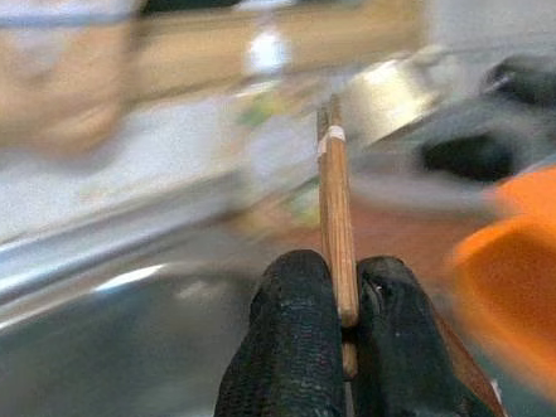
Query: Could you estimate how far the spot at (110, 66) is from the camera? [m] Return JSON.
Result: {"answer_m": 0.423}
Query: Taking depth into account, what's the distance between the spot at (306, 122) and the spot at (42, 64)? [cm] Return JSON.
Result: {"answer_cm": 20.1}
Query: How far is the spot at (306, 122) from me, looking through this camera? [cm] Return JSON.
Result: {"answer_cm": 40.4}
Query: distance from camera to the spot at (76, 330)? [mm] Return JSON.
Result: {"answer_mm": 349}
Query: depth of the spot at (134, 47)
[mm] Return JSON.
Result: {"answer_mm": 468}
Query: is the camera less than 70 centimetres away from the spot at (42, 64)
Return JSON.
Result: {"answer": true}
